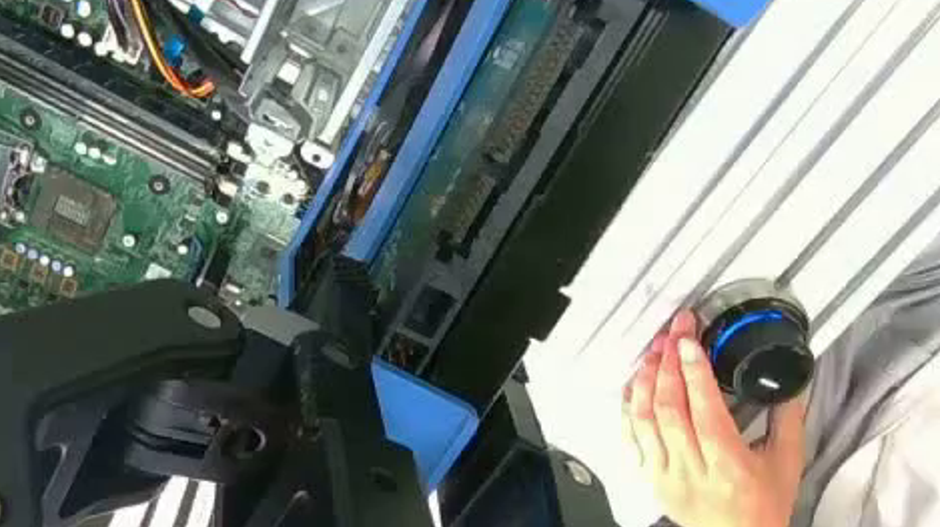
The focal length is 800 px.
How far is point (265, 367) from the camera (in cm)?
11.8
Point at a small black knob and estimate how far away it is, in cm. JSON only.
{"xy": [754, 337], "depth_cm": 45.7}
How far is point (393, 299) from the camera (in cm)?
12.9
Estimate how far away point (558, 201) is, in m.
0.113
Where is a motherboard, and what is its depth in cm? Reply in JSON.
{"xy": [59, 177], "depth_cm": 44.2}
